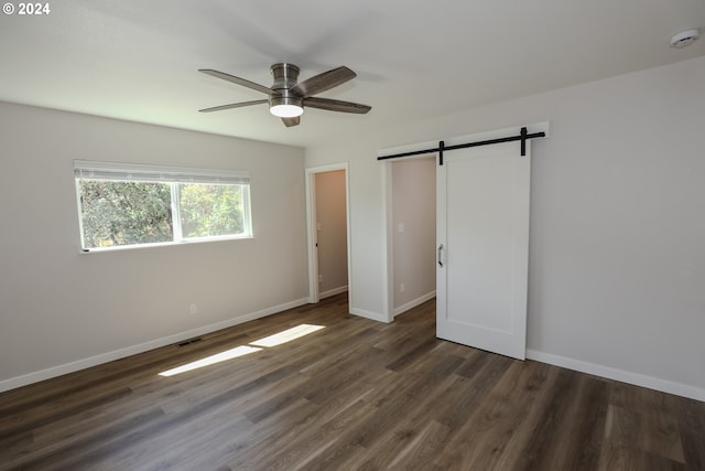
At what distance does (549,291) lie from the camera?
3.04 metres

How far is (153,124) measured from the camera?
356 cm

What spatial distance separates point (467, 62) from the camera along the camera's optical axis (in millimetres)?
2250

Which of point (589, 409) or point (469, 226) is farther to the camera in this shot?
point (469, 226)

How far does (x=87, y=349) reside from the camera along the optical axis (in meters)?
3.25

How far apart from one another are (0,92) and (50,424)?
8.34 ft

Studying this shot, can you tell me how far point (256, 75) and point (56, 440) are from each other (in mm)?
2884

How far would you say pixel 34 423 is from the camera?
2.42 meters

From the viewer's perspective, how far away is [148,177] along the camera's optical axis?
360cm

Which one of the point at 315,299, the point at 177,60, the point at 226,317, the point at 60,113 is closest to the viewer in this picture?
the point at 177,60

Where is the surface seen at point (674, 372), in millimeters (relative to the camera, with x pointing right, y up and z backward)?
(2483, -1053, -2518)

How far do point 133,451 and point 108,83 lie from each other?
256 centimetres

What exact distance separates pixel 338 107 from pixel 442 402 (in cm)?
233

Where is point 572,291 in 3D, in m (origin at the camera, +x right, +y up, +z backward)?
(1.96, -0.50, -2.92)

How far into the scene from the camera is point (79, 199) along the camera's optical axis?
3.20 metres

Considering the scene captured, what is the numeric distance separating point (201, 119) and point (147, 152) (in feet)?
2.44

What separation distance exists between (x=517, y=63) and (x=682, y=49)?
102cm

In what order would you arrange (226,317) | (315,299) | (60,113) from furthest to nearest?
(315,299)
(226,317)
(60,113)

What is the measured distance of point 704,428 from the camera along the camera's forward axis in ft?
7.04

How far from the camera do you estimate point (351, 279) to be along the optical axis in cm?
467

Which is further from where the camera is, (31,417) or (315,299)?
(315,299)

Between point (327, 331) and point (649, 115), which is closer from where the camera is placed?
point (649, 115)

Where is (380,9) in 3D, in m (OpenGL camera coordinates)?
(0.14, 1.11, -1.61)
